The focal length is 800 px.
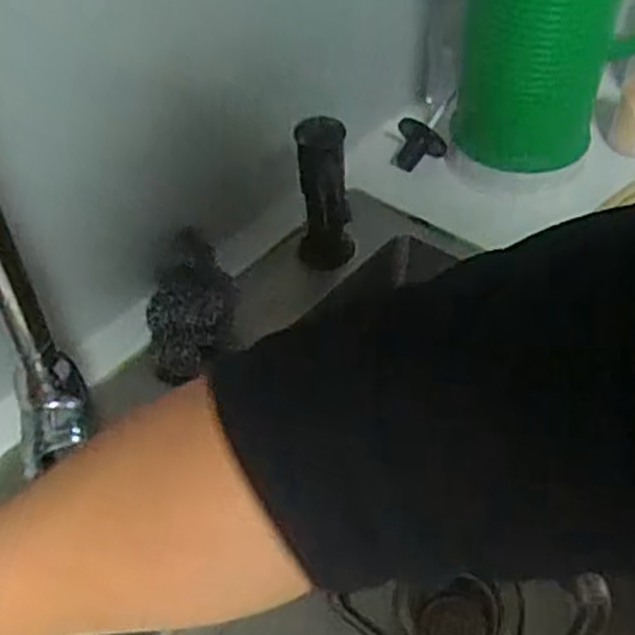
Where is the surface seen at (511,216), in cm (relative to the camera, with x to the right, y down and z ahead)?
(17.2, -9.0, 69.7)

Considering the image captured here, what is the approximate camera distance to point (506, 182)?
0.68 meters

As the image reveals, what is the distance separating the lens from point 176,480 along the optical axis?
27.2cm

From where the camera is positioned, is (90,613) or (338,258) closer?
(90,613)

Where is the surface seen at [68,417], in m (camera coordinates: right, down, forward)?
(-0.144, 0.058, 0.466)

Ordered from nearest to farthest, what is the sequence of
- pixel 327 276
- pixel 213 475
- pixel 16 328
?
pixel 213 475 → pixel 16 328 → pixel 327 276

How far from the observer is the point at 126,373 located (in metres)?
0.56

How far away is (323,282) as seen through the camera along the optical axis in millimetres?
669

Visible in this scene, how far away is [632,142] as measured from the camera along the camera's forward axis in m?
0.72

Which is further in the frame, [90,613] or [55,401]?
[55,401]

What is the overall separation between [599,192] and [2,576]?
1.910ft

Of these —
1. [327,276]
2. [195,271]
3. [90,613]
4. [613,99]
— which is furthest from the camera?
[613,99]

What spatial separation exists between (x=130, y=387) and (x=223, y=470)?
31.5 cm

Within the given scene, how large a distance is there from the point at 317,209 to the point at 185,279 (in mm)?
112

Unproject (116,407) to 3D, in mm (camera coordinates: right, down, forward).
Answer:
(-141, 63, 564)

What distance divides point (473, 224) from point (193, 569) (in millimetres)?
501

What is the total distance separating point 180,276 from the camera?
587mm

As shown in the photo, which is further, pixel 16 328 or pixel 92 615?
pixel 16 328

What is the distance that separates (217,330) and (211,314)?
1.2 cm

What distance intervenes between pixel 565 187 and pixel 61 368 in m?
0.45

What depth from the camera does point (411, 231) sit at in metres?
0.67

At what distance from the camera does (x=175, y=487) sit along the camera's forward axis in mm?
272

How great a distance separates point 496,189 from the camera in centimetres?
68.4
